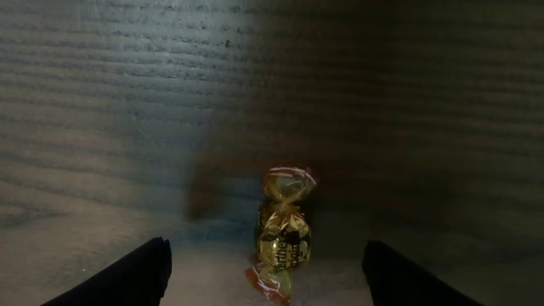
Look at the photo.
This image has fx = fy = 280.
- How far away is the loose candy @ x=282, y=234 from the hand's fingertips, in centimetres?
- 0.5 cm
